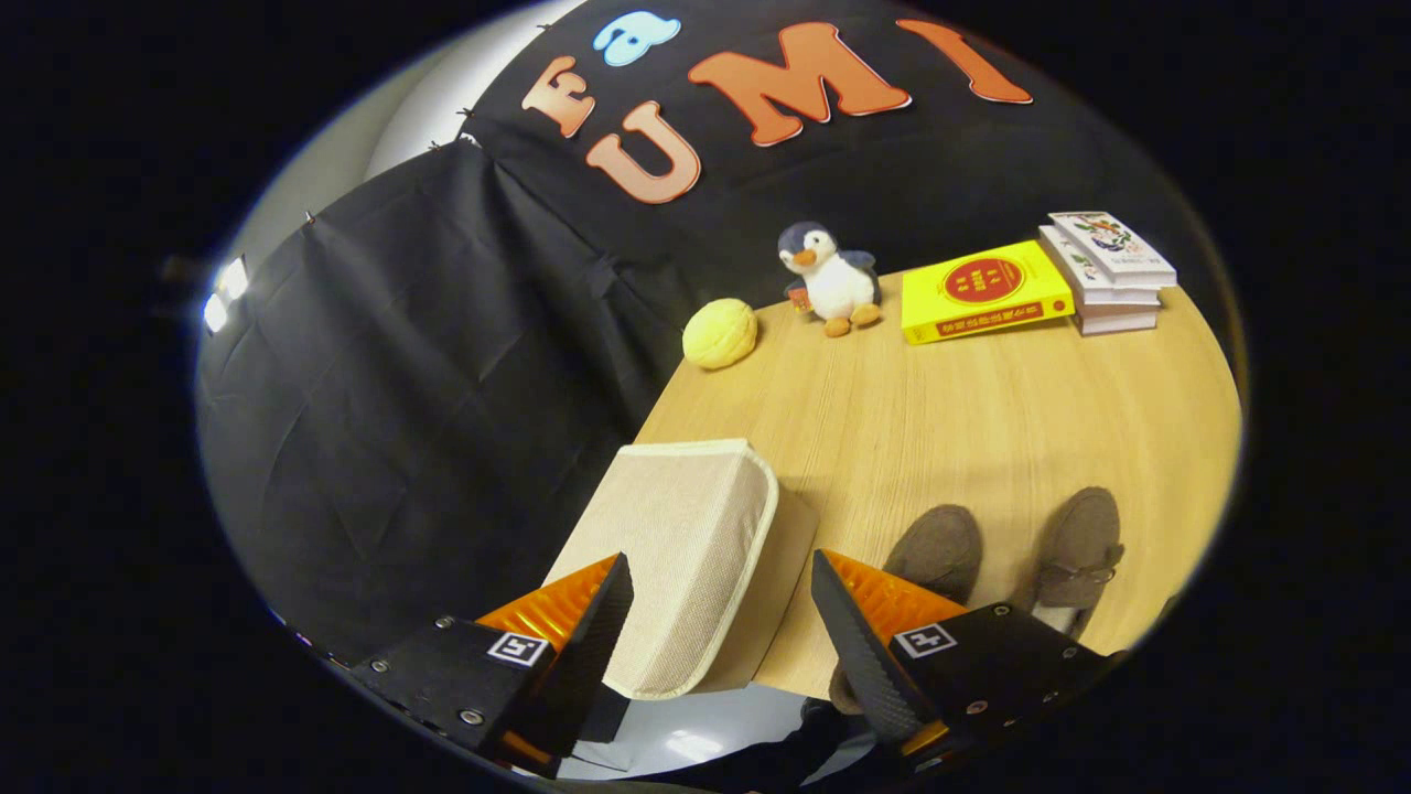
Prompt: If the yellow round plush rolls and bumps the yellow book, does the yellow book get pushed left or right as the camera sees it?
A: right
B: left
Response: A

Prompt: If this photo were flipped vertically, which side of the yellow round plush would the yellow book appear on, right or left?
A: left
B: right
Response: B

